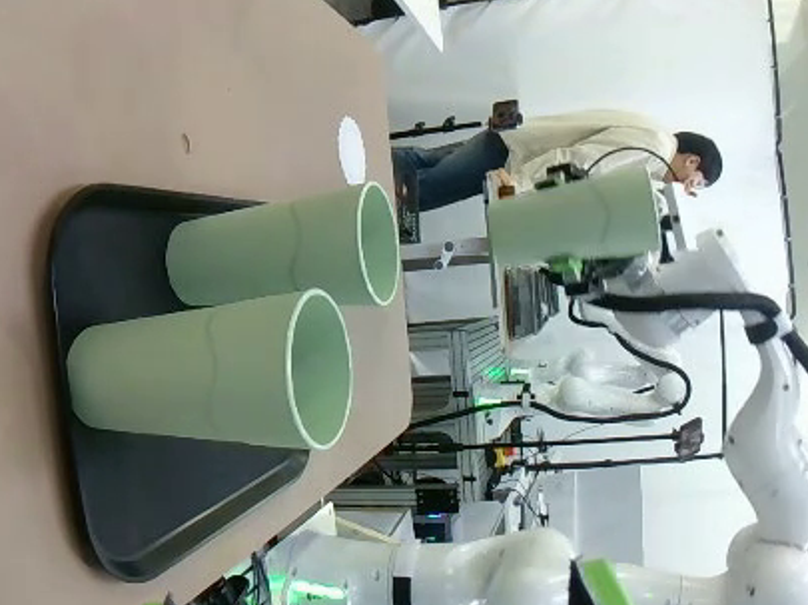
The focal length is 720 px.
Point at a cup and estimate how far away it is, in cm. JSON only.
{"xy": [258, 372], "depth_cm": 35.2}
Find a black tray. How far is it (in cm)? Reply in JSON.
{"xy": [156, 496], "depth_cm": 50.7}
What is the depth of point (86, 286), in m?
0.436
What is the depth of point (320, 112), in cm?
88.6
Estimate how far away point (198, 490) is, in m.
0.563
